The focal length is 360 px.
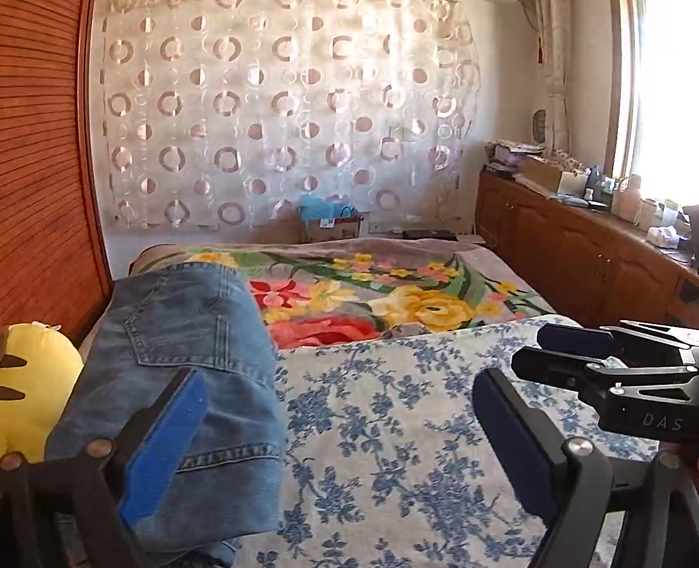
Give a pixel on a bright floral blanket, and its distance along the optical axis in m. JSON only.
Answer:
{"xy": [402, 294], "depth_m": 1.166}

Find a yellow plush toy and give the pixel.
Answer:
(6,393)

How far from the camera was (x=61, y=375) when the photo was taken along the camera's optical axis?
44.8 centimetres

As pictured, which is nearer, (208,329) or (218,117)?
(208,329)

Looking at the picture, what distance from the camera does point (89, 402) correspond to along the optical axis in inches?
8.39

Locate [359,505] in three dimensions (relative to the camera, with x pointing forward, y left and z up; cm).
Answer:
(26.5, -0.9, -18.9)

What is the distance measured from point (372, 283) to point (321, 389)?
84.1 centimetres

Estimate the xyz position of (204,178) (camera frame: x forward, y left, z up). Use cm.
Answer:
(183.6, 81.2, 58.8)

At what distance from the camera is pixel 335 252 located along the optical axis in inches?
54.46

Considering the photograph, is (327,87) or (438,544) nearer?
(438,544)

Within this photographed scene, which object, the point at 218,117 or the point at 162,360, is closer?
the point at 162,360

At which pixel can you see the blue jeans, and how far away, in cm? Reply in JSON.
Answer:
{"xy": [181, 346], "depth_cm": 26.3}

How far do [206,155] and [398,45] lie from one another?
1.26 m

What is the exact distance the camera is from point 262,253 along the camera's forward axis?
52.45 inches

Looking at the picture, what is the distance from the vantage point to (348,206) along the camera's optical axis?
6.752 ft

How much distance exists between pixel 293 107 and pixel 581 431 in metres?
1.94

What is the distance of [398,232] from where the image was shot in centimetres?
220.0

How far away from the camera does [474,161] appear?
6.999 ft

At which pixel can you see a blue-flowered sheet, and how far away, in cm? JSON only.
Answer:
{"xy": [402, 469], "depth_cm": 30.0}

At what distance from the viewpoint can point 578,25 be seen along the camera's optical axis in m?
1.42

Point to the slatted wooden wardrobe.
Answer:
(6,148)

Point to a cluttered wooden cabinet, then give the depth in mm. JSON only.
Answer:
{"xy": [577, 248], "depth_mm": 1461}

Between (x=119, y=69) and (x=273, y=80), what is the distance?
0.91 meters
